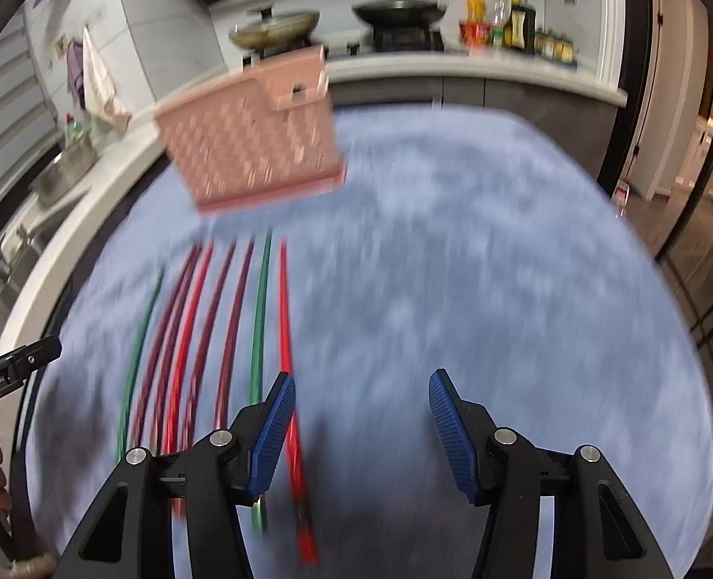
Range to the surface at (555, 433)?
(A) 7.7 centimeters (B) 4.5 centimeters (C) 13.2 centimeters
(C) 13.2 centimeters
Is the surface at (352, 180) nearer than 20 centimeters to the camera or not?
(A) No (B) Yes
(A) No
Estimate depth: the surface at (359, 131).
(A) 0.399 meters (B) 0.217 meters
(A) 0.399 meters
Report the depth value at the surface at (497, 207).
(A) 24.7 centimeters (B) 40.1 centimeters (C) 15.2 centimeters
(A) 24.7 centimeters
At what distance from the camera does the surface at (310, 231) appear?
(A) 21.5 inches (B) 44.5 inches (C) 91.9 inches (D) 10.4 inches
(D) 10.4 inches
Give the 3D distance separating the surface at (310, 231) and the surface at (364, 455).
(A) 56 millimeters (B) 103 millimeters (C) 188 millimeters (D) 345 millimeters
(C) 188 millimeters
